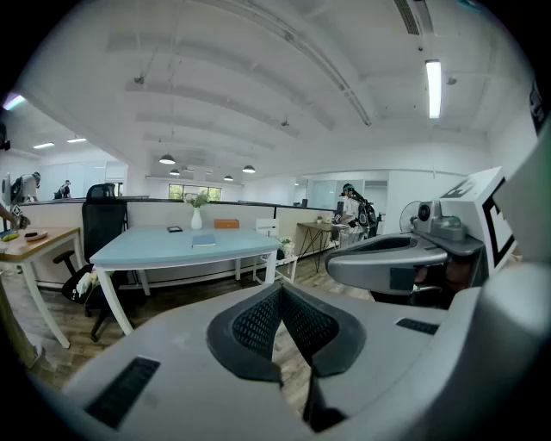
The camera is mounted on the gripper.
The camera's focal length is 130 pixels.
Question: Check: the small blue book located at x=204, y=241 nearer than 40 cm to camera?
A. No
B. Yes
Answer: A

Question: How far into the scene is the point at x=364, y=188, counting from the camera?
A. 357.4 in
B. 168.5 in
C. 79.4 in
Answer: B

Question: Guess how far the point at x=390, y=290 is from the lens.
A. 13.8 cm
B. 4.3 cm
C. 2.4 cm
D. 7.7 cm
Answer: D

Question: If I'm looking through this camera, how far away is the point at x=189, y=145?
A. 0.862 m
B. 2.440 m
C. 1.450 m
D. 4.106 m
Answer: D

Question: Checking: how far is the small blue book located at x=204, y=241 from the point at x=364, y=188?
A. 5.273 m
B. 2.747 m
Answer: A

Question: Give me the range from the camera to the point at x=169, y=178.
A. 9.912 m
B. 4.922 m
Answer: B

